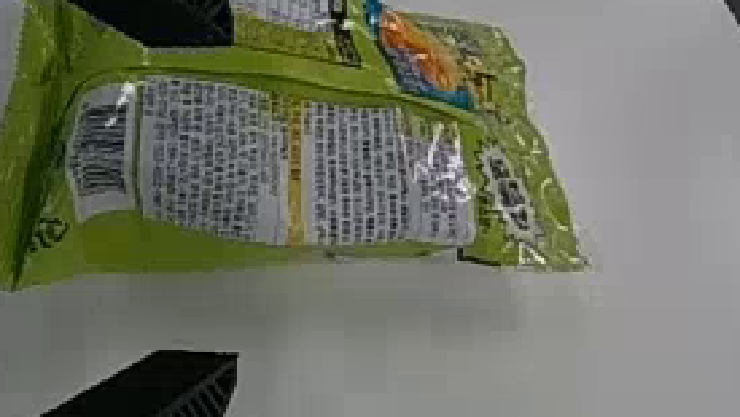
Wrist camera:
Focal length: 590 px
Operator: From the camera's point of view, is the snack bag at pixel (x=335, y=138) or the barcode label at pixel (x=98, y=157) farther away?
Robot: snack bag
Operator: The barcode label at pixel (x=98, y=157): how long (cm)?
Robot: 4.3
